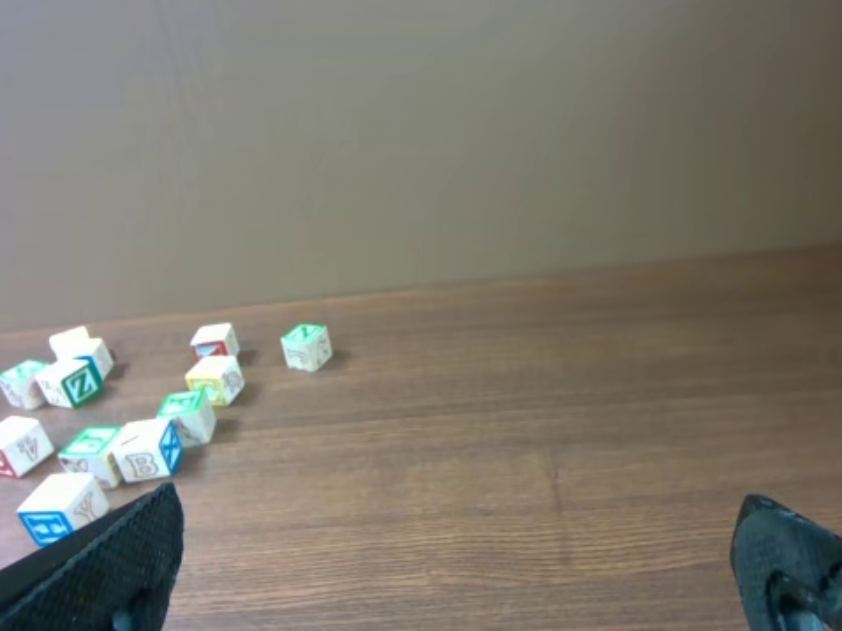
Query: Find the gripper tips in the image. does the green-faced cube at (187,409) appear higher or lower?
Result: Higher.
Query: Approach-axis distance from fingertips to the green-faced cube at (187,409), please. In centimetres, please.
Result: 26.8 cm.
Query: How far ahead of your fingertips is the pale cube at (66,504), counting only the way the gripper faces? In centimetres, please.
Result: 18.0 cm.
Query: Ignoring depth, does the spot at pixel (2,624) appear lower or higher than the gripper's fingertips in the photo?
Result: Lower.
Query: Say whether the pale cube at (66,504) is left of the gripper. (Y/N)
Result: Y.
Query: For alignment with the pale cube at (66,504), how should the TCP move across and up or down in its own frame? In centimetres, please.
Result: 22.9 cm left and 16.7 cm down.
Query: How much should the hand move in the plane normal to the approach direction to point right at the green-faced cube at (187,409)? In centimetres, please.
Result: 19.5 cm left and 16.1 cm down.
